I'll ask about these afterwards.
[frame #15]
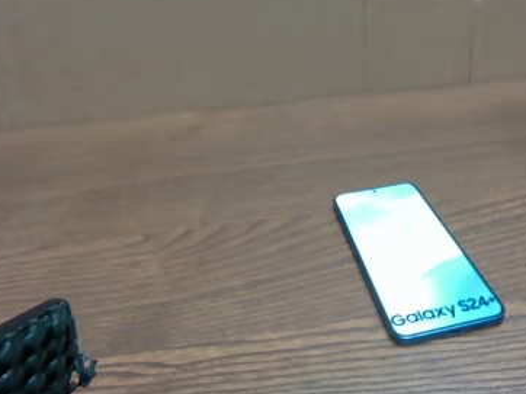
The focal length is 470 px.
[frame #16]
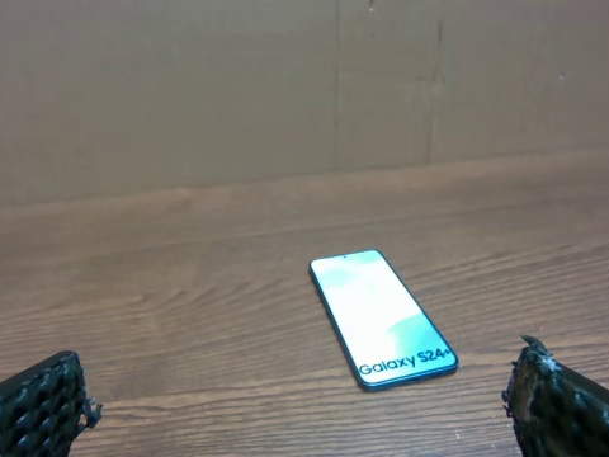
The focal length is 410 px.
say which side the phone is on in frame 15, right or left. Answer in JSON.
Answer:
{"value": "right"}
